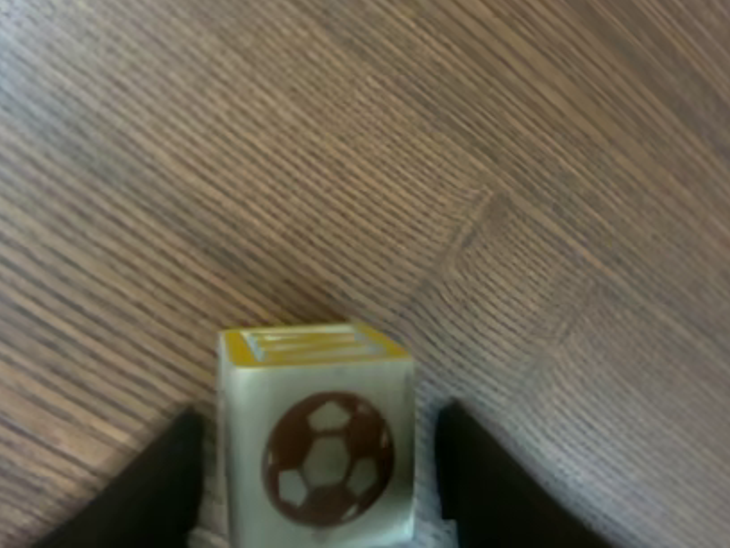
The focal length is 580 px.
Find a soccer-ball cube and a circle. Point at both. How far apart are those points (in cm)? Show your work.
Soccer-ball cube: at (315, 378), depth ≈ 9.0 cm
Circle: at (328, 455), depth ≈ 9.0 cm
Offset across the image ≈ 1.2 cm
Depth offset = 9.0 - 9.0 = 0.0 cm
Straight-line distance = sqrt(offset across the image^2 + depth offset^2) = sqrt(1.2^2 + 0.0^2) = 1.2 cm
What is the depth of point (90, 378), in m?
0.109
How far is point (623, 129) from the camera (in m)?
0.145
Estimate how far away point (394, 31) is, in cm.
12.6
